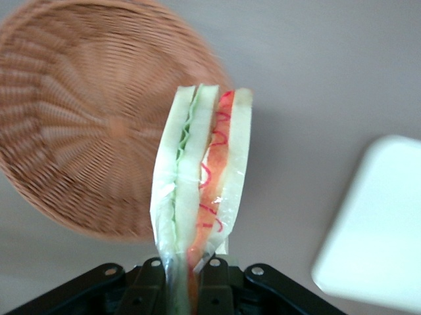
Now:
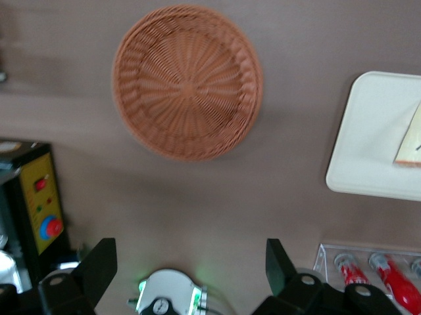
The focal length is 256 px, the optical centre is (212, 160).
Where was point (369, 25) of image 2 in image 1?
[411, 73]
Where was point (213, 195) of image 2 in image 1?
hidden
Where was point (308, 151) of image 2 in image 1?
[297, 238]
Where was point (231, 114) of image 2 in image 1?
hidden
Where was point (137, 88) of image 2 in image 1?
[33, 117]
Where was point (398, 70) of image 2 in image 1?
out of view
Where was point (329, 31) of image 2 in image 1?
[352, 72]
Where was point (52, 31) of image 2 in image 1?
out of view
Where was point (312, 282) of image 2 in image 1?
on the gripper
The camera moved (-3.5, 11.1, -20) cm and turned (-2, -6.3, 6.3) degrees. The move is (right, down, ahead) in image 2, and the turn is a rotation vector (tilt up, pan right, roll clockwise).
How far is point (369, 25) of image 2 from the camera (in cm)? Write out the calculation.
Same point in image 1: (411, 73)
Lens distortion: small
Corrected for the turn = (411, 73) rotated by (2, 6.3, -6.3) degrees = (451, 28)
Shift in x = 451 - 369 = 82 px
Pixels from centre = 451 - 212 = 239 px
Depth = (focal length * move right - pixels from centre * move ahead) / shift = (256 * (-3.5) - 239 * (-20)) / 82 = (-896 - (-4780)) / 82 = 3884 / 82 = 47.4 cm
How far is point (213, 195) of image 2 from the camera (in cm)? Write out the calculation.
Same point in image 1: hidden, so can't triangulate
Depth: about 63.7 cm
